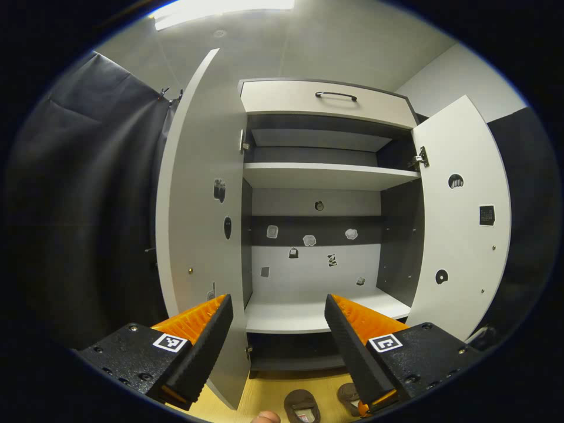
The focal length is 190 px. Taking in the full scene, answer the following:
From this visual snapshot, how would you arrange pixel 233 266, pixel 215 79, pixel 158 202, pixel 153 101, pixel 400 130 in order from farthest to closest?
pixel 153 101, pixel 400 130, pixel 233 266, pixel 215 79, pixel 158 202

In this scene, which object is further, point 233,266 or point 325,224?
point 325,224

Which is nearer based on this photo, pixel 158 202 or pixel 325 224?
pixel 158 202

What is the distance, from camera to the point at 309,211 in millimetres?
654

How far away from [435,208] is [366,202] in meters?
0.313

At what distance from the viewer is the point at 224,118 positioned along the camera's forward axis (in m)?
0.253

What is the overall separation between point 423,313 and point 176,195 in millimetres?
581

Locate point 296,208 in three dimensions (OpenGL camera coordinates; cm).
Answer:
(5.2, 1.1, -65.6)

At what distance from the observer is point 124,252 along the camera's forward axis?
0.475 metres

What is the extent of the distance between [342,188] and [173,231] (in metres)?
0.586

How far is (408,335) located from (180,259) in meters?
0.180

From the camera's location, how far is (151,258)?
2.024ft

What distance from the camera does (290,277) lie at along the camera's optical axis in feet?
2.099

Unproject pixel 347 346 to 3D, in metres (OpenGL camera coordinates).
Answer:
(0.038, -0.087, -0.076)

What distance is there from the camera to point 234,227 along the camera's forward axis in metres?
0.341

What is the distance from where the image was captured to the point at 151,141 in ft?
2.016

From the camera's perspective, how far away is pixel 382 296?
52.4cm

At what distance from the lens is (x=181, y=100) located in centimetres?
14.2

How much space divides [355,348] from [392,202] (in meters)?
0.615

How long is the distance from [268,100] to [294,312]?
653mm

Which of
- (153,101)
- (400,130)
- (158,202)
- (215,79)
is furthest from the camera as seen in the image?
(153,101)

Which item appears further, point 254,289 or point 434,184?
point 254,289

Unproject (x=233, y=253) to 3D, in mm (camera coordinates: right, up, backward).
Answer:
(-88, -87, -326)
